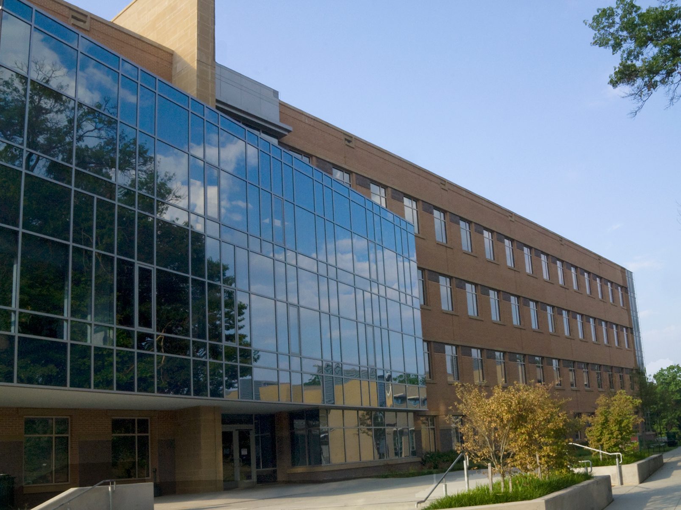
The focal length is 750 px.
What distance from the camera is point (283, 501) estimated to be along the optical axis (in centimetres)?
2023

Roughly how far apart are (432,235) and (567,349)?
19222 mm

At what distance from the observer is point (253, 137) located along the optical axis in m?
27.0

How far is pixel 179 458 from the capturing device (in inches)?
994

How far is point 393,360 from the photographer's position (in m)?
33.4

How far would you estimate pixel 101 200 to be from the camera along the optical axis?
20.0m

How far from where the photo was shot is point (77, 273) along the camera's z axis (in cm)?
1881

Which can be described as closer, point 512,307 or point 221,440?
point 221,440

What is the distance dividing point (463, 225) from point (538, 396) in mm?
29188

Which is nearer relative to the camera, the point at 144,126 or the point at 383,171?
the point at 144,126

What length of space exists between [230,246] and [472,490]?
1167cm

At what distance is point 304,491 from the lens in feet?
78.0

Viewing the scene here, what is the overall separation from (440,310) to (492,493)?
25.6 metres

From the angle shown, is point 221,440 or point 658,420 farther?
point 658,420

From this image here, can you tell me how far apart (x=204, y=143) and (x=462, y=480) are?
46.3 feet

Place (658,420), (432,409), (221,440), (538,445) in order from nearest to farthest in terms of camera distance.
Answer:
(538,445), (221,440), (432,409), (658,420)

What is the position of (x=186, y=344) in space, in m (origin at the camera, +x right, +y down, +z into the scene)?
(-4.47, 2.59, 21.74)

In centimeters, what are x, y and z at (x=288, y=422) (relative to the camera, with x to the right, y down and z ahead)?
(-199, 645, 2888)

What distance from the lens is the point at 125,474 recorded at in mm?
23790

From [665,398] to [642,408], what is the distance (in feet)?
9.48

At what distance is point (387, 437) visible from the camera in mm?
32856

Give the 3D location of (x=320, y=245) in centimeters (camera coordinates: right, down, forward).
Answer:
(-80, -36, 2950)

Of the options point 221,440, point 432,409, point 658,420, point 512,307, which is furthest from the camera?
point 658,420
